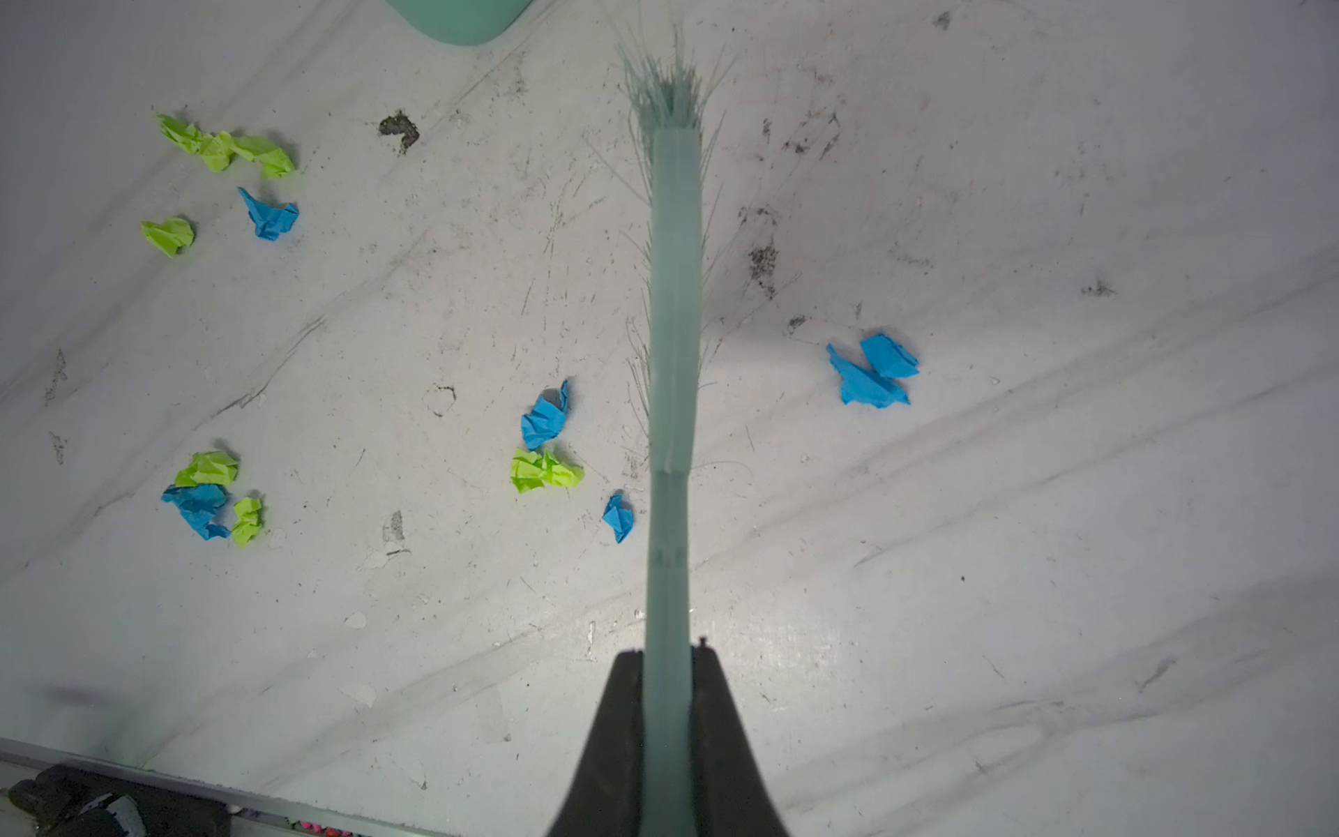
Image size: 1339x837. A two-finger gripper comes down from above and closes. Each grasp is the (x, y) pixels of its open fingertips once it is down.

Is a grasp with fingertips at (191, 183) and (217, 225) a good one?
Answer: No

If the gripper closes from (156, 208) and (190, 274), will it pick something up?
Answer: Yes

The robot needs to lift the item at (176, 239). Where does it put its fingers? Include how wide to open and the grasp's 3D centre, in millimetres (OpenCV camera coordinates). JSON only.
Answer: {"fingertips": [[165, 216], [187, 257]], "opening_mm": 39, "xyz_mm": [-363, -118, 352]}

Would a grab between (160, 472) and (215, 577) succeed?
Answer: No

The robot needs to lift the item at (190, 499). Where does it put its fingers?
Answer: [[209, 437], [221, 552]]

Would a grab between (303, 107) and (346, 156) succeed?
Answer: No

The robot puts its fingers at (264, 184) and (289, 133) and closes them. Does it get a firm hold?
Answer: Yes

